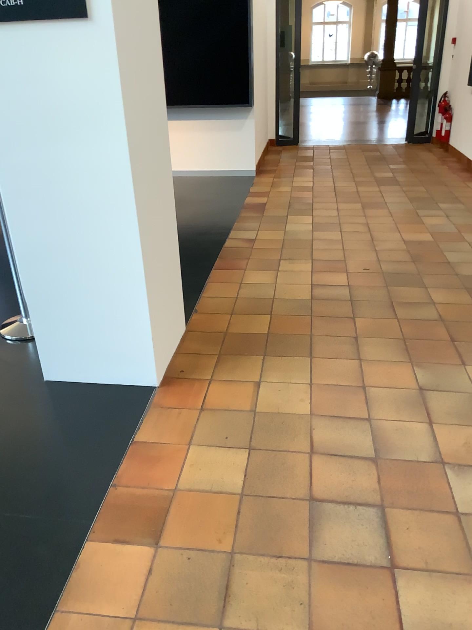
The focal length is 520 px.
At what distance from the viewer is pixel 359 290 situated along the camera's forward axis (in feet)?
11.6

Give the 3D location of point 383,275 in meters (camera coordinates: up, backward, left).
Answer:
(0.23, -3.75, -1.07)

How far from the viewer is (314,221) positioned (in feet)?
16.2

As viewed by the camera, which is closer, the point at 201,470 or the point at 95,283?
the point at 201,470

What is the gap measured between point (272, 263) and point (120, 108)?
2181 mm

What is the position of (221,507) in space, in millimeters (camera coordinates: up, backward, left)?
(-706, -1857, 49)

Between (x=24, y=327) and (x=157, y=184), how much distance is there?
1.30 metres

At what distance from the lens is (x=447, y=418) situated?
2250 mm

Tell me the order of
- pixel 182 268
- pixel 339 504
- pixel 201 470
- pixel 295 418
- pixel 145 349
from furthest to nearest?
pixel 182 268 > pixel 145 349 > pixel 295 418 > pixel 201 470 > pixel 339 504

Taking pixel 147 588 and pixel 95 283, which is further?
pixel 95 283

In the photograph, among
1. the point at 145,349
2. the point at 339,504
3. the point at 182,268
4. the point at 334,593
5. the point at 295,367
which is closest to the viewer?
the point at 334,593

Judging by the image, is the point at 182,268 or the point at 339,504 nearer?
the point at 339,504

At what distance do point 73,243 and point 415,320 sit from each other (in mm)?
2004

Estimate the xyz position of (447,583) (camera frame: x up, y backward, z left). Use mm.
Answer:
(-825, -1570, -638)

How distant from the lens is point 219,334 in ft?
9.98

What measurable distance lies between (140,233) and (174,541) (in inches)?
47.9

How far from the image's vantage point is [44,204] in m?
2.21

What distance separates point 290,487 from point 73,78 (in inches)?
68.2

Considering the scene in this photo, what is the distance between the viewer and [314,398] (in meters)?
2.43

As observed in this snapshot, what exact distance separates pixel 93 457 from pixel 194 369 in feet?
2.47

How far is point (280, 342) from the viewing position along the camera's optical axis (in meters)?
2.93

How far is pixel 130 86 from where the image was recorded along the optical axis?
2010 mm

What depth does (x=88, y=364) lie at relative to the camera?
8.38 feet
